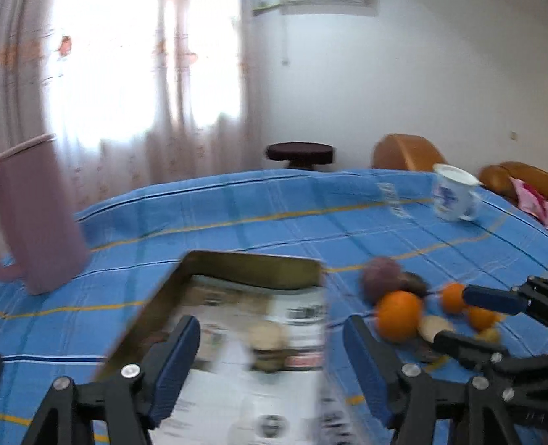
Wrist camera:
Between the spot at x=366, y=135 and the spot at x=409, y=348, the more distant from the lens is the spot at x=366, y=135.
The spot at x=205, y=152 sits 170.9 cm from the camera.
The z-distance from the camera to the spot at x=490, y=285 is 24.7 cm.
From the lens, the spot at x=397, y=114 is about 217.0 cm away.
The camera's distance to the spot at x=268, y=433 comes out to 12.9 cm.
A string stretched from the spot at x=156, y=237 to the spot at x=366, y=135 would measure 242.4 cm.
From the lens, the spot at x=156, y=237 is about 37.5 cm away.
